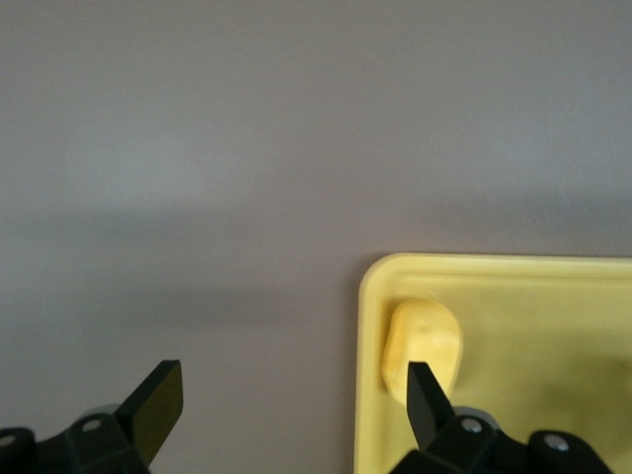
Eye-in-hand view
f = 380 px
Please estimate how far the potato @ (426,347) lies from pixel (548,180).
Measured point to point, the potato @ (426,347) and pixel (548,180) are 17.7 centimetres apart.

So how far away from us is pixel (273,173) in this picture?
From where the picture was taken, pixel (273,173) is about 34.8 centimetres away.

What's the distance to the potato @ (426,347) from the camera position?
The estimated depth of the potato @ (426,347) from the camera is 31.6 centimetres.

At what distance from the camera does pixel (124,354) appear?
The camera sees pixel (124,354) at a depth of 38.6 centimetres.

